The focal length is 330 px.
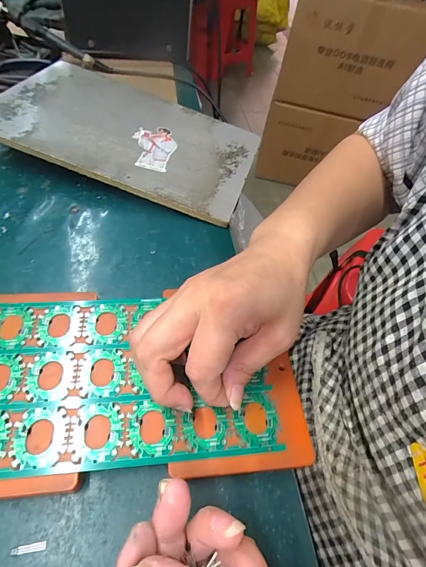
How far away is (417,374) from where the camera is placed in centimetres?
17.1

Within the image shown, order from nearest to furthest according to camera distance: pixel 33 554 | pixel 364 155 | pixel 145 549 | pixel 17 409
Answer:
1. pixel 145 549
2. pixel 33 554
3. pixel 17 409
4. pixel 364 155

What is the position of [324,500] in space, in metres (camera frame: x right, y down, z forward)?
(0.084, 0.163, 0.243)

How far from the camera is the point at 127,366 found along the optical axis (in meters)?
0.23

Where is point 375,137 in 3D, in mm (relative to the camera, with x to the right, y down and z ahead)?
(155, -139, 321)

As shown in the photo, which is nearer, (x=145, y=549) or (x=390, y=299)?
(x=145, y=549)

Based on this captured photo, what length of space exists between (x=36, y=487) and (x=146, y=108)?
1.406ft

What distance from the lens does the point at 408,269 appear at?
218mm

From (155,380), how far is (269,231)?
137mm

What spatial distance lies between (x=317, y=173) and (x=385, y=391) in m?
0.20

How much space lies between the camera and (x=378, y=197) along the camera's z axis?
32.4 cm

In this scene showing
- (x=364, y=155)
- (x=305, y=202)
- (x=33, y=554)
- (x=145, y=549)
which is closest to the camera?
(x=145, y=549)

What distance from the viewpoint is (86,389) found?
0.714 ft

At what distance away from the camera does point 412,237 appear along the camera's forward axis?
0.22 m

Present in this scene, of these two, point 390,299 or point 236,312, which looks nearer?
point 236,312

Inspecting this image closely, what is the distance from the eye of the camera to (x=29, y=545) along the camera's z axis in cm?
17.9

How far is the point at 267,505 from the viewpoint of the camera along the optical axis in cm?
20.5

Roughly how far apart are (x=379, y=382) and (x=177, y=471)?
0.14 meters

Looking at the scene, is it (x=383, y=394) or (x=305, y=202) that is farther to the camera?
(x=305, y=202)

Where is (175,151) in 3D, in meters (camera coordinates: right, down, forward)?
(-0.045, -0.156, 0.393)

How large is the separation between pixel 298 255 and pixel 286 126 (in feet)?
4.77

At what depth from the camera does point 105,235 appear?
32.7 cm

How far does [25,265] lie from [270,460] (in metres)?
0.26
